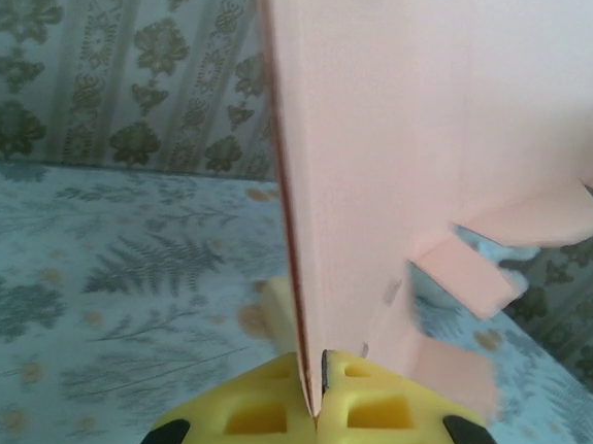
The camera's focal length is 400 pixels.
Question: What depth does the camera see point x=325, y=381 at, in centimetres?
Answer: The depth is 7.5 centimetres.

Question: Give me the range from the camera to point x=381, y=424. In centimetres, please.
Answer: 7.1 centimetres from the camera.

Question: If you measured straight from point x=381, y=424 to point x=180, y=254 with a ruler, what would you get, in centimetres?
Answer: Around 40.8 centimetres.

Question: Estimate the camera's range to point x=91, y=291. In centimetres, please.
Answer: I'd say 36.3 centimetres.

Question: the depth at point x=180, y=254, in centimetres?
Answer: 45.3 centimetres.

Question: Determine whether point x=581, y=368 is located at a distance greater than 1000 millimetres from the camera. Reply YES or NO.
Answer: NO

